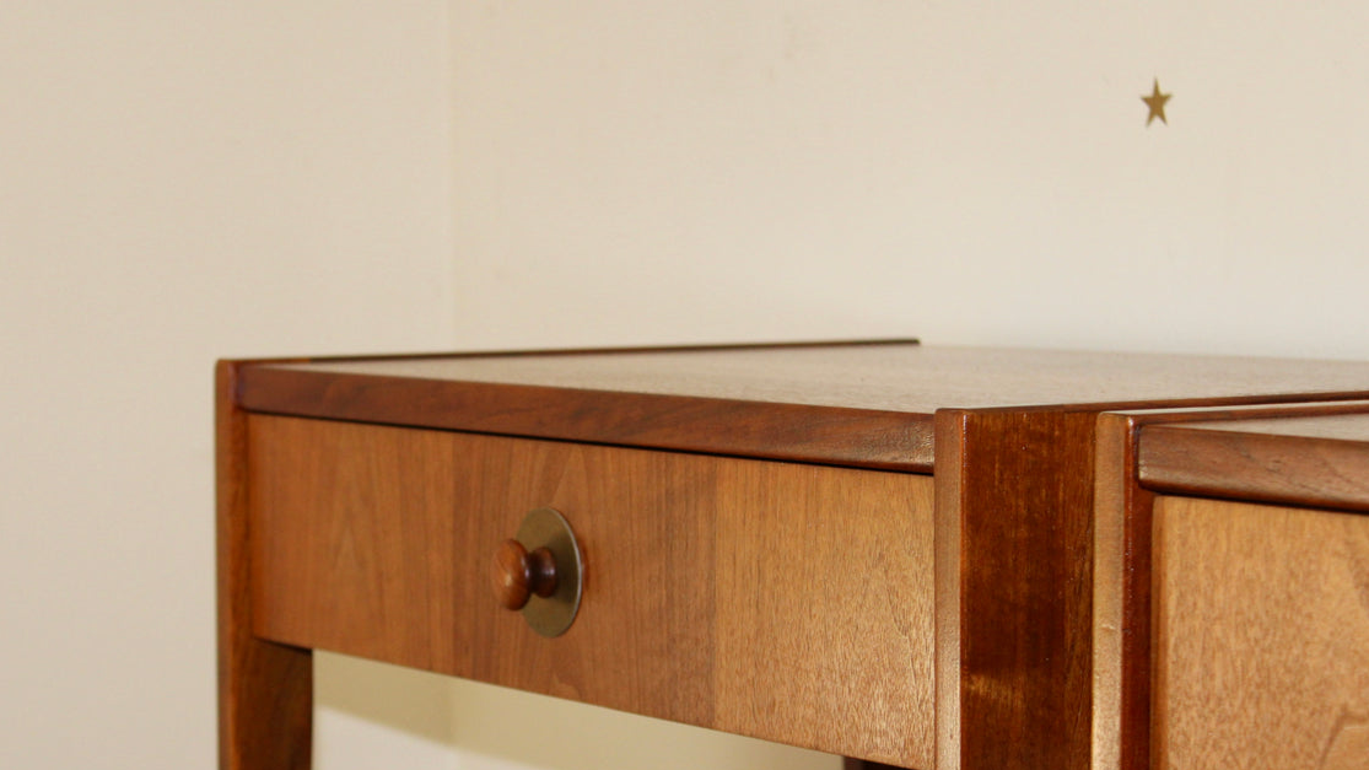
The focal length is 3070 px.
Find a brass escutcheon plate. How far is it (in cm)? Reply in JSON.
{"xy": [566, 570], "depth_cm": 159.2}
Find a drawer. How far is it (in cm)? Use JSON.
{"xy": [655, 576], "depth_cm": 153.8}
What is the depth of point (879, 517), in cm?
141.1
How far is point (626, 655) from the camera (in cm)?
156.2
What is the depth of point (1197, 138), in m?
1.867
